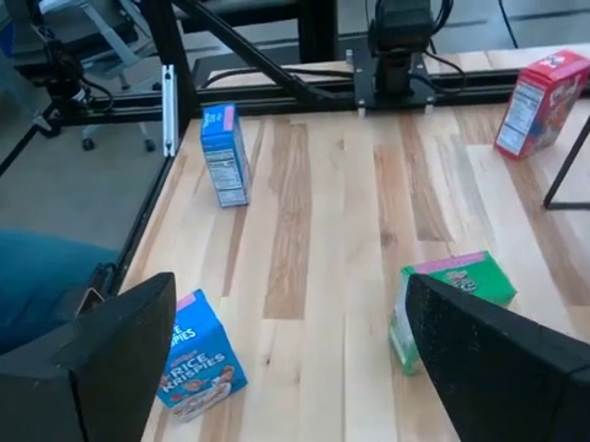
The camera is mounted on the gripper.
Prompt: How far do I need to slide sideways to line up with the blue cereal box at (223,151)?
A) 55 millimeters right
B) 55 millimeters left
Response: B) 55 millimeters left

Prompt: how far in front of the tool tip is the blue cereal box at (223,151), along the approach
A) 98 millimeters
B) 48 millimeters
C) 405 millimeters
D) 199 millimeters
Response: C) 405 millimeters

